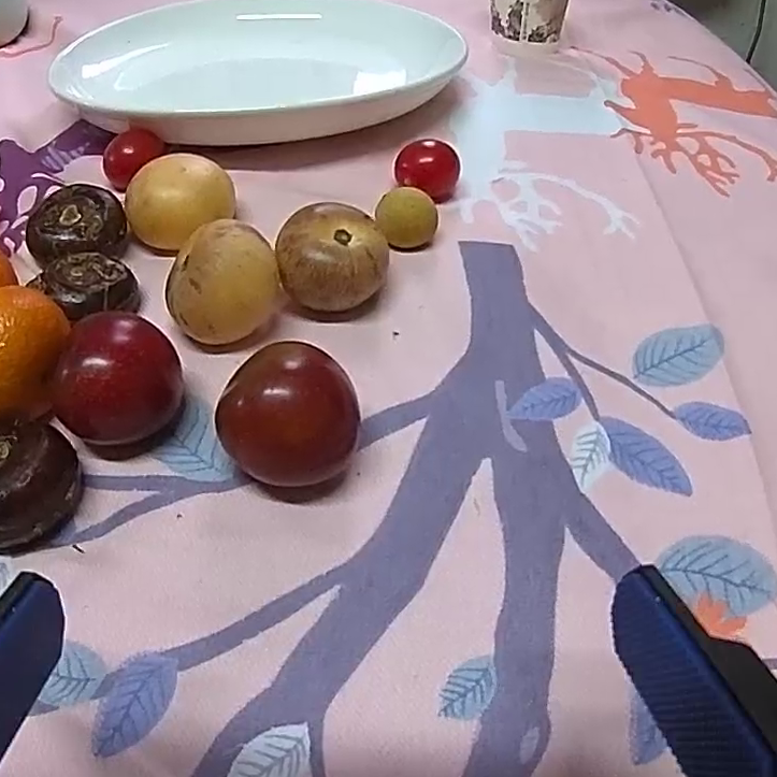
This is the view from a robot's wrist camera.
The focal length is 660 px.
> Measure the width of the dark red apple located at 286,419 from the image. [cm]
Around 3.8 centimeters.
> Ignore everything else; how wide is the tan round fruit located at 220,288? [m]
Around 0.039 meters.
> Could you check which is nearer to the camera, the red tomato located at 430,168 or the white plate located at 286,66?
The red tomato.
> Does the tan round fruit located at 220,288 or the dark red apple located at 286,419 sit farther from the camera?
The tan round fruit.
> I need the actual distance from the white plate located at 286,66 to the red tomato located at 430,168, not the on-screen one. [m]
Around 0.184 meters.
